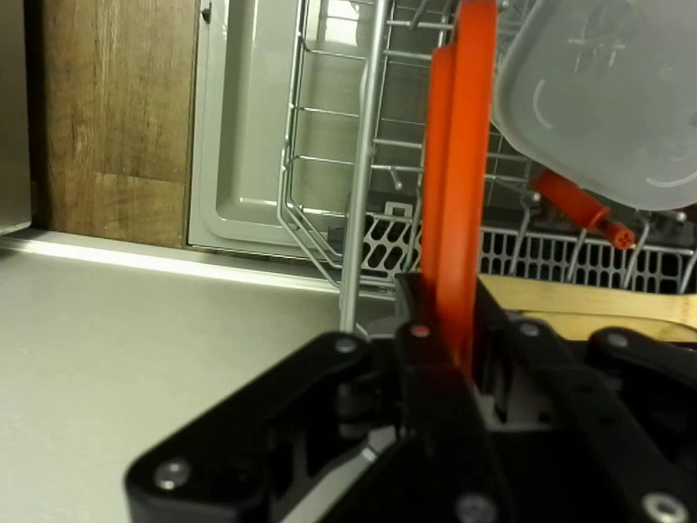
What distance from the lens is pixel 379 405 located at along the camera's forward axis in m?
0.12

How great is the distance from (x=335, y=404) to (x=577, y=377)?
1.98 inches

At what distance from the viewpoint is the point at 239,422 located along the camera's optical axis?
95mm

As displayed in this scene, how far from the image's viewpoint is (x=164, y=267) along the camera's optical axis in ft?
2.79

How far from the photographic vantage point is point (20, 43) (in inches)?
29.58

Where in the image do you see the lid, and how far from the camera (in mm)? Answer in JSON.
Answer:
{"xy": [470, 138], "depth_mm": 135}

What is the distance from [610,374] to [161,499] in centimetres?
9.3

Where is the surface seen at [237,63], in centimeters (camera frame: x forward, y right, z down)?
(67.1, -13.9, -24.9)

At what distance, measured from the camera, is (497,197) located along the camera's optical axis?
0.36 metres

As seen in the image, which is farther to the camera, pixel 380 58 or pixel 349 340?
pixel 380 58

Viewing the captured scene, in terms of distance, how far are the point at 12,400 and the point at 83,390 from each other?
0.05 meters

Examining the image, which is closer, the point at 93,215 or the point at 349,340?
the point at 349,340

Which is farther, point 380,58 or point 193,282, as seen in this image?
point 193,282

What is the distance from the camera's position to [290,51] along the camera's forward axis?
2.209 feet

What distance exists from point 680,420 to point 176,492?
0.317 ft

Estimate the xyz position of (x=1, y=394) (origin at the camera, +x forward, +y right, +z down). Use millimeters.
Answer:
(460, -300, 114)

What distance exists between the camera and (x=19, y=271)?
0.74 metres

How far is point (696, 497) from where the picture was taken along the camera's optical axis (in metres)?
0.07
